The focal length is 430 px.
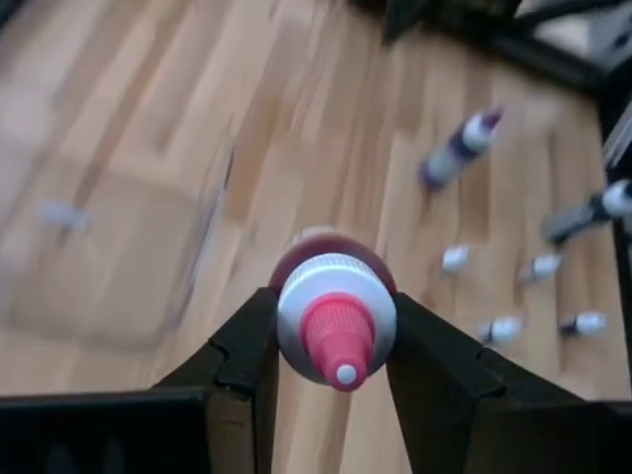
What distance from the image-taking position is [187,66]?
17.71 inches

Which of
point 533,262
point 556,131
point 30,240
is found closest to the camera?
point 30,240

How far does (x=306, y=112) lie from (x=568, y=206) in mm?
356

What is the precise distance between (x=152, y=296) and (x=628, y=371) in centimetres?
51.1

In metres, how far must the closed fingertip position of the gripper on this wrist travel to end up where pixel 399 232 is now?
0.353

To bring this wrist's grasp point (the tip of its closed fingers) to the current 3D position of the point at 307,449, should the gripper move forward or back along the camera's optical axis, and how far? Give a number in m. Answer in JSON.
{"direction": "forward", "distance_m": 0.232}

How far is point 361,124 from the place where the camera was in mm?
493

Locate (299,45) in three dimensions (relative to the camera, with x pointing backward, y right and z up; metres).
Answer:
(-0.510, -0.020, 0.229)

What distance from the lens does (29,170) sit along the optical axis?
14.08 inches

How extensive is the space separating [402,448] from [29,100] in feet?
1.497

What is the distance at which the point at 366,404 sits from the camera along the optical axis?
1.218 feet

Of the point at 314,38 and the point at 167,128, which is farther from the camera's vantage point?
the point at 314,38

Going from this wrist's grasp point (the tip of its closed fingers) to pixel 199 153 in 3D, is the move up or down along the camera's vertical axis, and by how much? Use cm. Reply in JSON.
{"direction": "up", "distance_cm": 10.2}

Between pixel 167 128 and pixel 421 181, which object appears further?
pixel 421 181

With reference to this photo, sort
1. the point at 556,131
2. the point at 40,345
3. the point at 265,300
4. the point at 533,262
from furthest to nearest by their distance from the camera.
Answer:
the point at 556,131 > the point at 533,262 > the point at 40,345 > the point at 265,300

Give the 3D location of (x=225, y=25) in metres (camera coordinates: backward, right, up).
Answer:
(-0.488, -0.104, 0.243)

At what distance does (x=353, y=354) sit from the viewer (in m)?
0.080

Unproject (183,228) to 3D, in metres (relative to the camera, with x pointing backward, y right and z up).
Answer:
(-0.380, -0.119, 0.008)

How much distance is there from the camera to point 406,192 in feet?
1.561

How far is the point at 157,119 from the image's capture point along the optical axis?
41.5 centimetres

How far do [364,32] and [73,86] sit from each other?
0.354 meters

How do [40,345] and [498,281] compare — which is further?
[498,281]

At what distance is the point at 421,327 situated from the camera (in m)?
0.085

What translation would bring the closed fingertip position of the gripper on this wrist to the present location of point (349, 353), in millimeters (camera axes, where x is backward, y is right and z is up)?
(30, -1, -2)

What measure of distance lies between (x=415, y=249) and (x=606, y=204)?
0.200 m

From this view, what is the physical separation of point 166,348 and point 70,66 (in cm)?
29.0

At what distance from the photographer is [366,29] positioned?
0.558 meters
